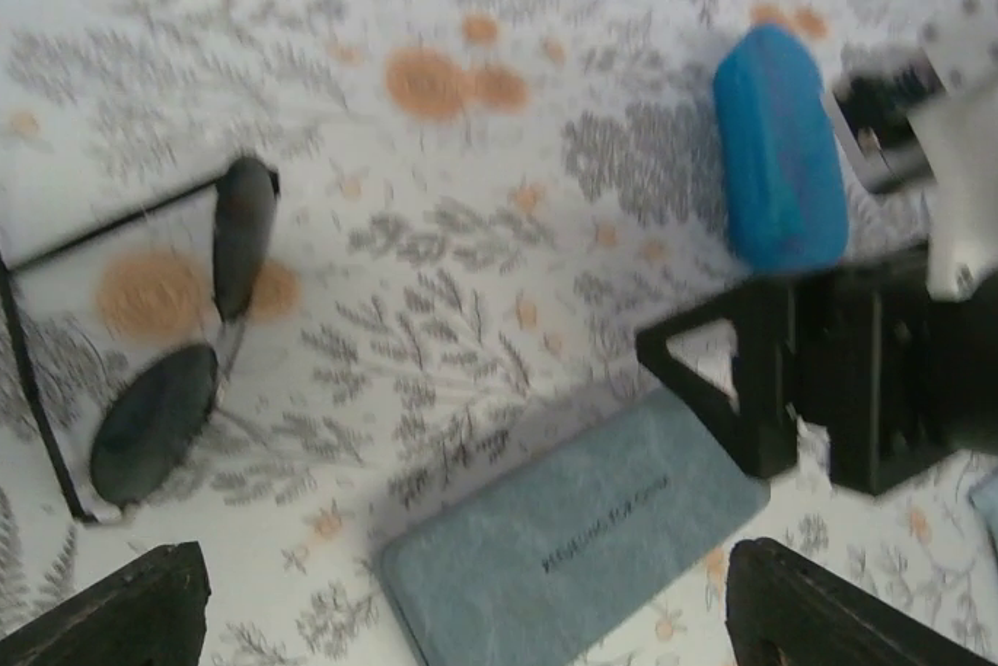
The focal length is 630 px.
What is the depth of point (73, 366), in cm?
22.8
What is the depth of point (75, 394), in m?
0.225
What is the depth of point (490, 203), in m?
0.311
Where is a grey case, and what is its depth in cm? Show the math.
Pixel: (516, 576)
Edges: (529, 463), (619, 623)
Apparent size = √((619 − 529)² + (623 − 463)²) = 184 px
True size ≈ 6.6 cm
Depth = focal length × true size ÷ apparent size = 630 × 6.6 ÷ 184 = 22.6 cm
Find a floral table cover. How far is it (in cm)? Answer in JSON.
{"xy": [482, 131], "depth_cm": 32.4}
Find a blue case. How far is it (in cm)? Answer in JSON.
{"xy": [778, 139], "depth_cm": 34.5}
